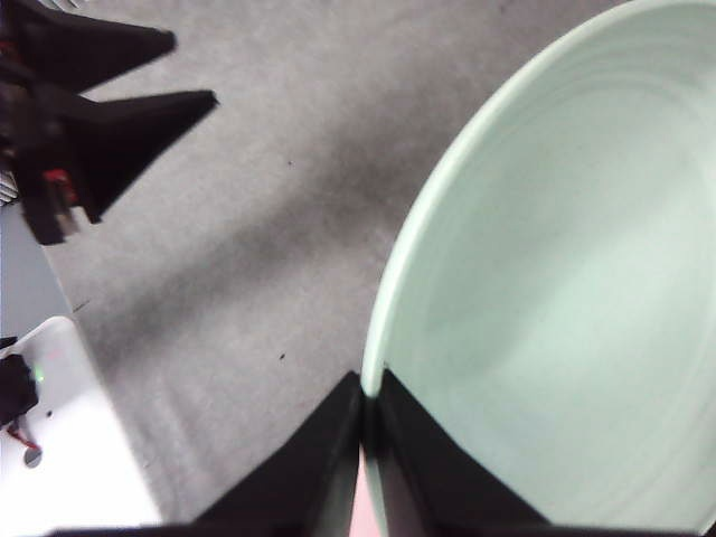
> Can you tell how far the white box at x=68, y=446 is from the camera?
44.9 cm
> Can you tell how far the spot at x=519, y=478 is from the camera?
16.3 cm
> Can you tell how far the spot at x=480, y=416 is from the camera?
15.7 cm
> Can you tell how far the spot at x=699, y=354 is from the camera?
18.6 cm
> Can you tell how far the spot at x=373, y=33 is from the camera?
49.6 cm
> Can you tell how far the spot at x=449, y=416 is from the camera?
15.0 cm
